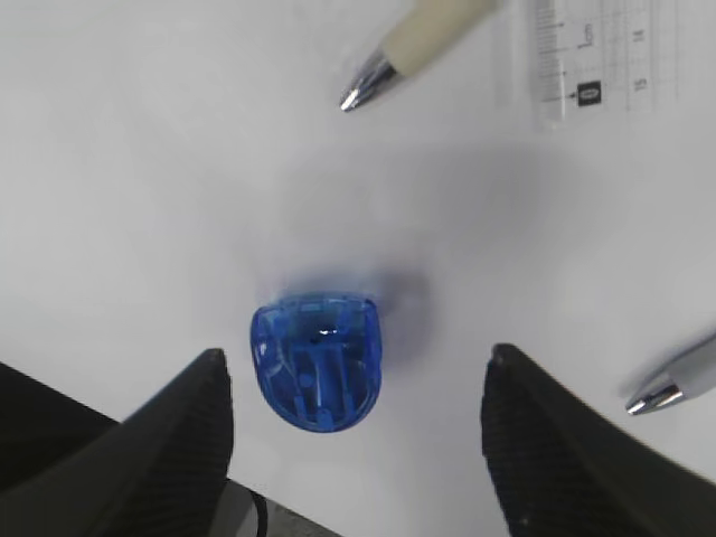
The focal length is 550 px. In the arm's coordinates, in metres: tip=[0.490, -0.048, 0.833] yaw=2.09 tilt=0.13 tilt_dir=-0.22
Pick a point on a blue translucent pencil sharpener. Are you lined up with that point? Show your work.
Blue translucent pencil sharpener: pixel (317, 351)
Going straight down, the gripper lands at: (365, 254)
Gap right in the picture ≈ -0.012 m
Gap up in the picture ≈ -0.022 m
Picture right, in the arm's axes = (cos(yaw), sin(yaw)) = (cos(2.09), sin(2.09)) = (-0.496, 0.868)
Picture up, in the arm's axes = (-sin(yaw), cos(yaw)) = (-0.868, -0.496)
Move = gap right × picture right + gap up × picture up = -0.012 × (-0.496, 0.868) + (-0.022) × (-0.868, -0.496) = (0.025, 0.000) m
Target = tip + move = (0.490, -0.048) + (0.025, 0.000) = (0.515, -0.048) m
Distance to move = √(0.025² + 0.000²) = 0.025 m
Lined up (within 0.02 m)? 0.025 ≥ 0.02, so no
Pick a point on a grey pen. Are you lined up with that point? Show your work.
Grey pen: pixel (687, 377)
Going straight down, the gripper lands at: (365, 254)
Gap right in the picture ≈ 0.096 m
Gap up in the picture ≈ -0.030 m
Picture right, in the arm's axes = (cos(yaw), sin(yaw)) = (cos(2.09), sin(2.09)) = (-0.496, 0.868)
Picture up, in the arm's axes = (-sin(yaw), cos(yaw)) = (-0.868, -0.496)
Move = gap right × picture right + gap up × picture up = 0.096 × (-0.496, 0.868) + (-0.030) × (-0.868, -0.496) = (-0.022, 0.098) m
Target = tip + move = (0.490, -0.048) + (-0.022, 0.098) = (0.468, 0.050) m
Distance to move = √((-0.022)² + 0.098²) = 0.100 m
Lined up (within 0.02 m)? 0.100 ≥ 0.02, so no
